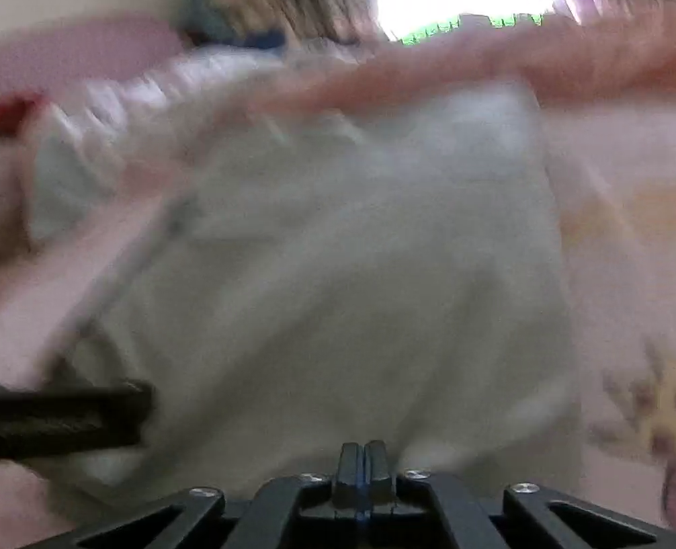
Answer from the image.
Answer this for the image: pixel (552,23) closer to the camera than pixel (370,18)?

Yes

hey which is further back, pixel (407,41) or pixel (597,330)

Pixel (407,41)

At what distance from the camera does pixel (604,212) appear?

12.5 in

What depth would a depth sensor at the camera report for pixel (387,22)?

102.9 in

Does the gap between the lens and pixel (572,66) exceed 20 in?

Yes

